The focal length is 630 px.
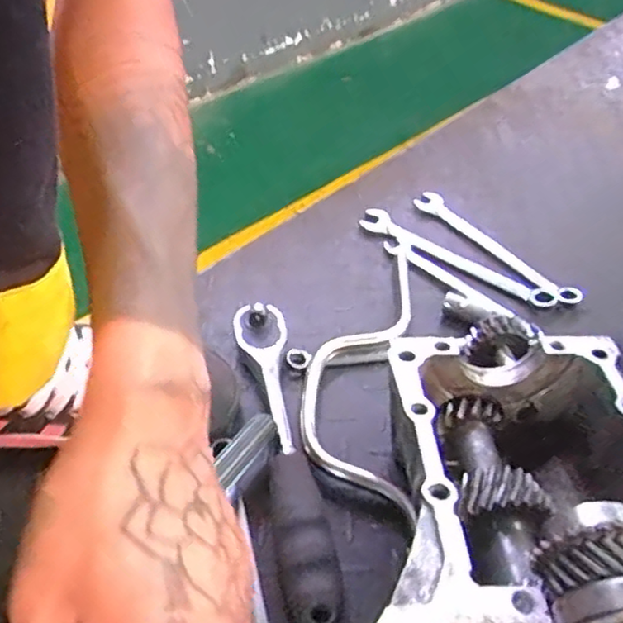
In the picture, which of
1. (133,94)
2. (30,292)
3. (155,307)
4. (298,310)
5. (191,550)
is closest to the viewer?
(30,292)

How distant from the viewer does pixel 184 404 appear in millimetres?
255

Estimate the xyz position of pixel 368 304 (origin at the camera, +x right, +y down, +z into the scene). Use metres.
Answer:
(0.049, -0.006, 0.548)

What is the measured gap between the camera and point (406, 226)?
0.643 meters

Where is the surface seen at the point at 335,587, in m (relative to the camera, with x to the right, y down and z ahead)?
(0.013, 0.157, 0.359)

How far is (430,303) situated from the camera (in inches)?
22.02

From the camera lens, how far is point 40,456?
16.40 inches

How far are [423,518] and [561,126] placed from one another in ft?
2.234

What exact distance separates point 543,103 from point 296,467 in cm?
68.1

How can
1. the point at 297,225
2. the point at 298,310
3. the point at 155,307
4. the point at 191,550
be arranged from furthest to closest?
1. the point at 297,225
2. the point at 298,310
3. the point at 155,307
4. the point at 191,550

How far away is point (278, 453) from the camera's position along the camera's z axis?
416mm

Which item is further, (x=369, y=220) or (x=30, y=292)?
(x=369, y=220)

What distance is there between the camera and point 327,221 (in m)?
0.625

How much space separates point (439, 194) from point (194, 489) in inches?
19.28

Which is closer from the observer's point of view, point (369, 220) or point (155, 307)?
point (155, 307)

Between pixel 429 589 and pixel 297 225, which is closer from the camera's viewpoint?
pixel 429 589

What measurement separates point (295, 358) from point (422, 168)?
1.027 feet

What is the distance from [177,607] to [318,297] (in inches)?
14.10

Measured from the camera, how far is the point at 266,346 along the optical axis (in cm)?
48.3

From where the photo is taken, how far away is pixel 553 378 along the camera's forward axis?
0.391 m

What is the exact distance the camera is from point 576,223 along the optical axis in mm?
856

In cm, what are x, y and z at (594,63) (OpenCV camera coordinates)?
(44.2, -38.8, 98.4)

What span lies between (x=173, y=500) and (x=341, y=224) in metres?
0.430
